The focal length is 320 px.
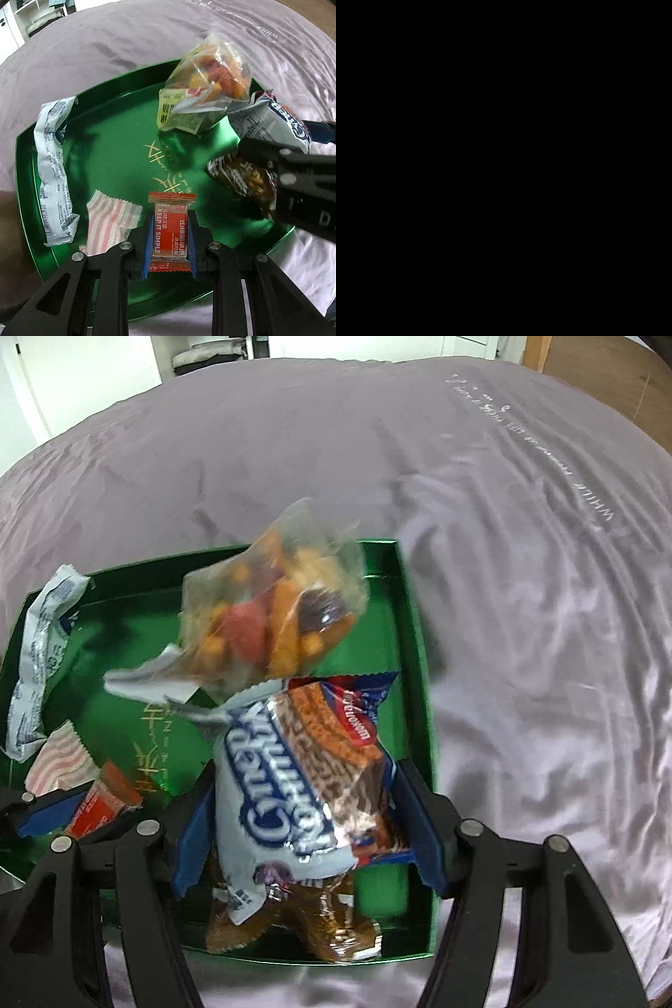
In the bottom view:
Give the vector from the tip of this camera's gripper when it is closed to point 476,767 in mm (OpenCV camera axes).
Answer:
(80, 6, 15)

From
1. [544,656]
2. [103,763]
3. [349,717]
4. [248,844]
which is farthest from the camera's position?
[544,656]

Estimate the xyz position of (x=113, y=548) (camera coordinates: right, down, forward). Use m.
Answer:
(-0.183, -0.106, 0.205)

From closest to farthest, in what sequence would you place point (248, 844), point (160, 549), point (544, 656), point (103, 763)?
point (248, 844) → point (103, 763) → point (544, 656) → point (160, 549)

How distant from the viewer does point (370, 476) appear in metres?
0.227

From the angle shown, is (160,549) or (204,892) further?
(160,549)

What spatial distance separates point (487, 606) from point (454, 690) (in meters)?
0.063

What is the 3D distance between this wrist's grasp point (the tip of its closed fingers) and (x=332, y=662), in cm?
6.7

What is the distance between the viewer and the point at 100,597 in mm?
190

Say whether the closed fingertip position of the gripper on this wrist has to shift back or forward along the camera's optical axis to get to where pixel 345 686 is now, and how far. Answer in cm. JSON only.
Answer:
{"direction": "back", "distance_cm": 2.6}

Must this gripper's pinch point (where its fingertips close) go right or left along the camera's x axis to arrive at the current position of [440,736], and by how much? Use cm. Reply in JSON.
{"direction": "right", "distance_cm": 6.1}

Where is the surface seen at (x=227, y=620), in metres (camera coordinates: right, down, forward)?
(-0.041, -0.020, 0.115)

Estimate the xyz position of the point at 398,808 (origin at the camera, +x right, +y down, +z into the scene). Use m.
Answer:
(0.020, 0.043, 0.094)

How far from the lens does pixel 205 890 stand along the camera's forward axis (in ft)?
0.406

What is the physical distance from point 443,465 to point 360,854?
0.304m

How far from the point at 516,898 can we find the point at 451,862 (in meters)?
0.108

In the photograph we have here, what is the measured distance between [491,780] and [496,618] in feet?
0.315

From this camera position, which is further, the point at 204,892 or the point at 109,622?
the point at 109,622

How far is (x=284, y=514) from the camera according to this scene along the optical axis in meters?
0.122

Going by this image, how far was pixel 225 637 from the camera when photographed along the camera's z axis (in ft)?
0.377

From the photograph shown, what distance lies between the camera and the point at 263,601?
115 mm

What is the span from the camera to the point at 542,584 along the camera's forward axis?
0.627 ft

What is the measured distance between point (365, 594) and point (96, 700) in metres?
0.178

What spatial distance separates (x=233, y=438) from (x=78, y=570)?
0.699ft

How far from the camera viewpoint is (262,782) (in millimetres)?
81

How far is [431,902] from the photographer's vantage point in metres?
0.105

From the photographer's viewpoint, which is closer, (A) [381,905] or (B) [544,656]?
(A) [381,905]
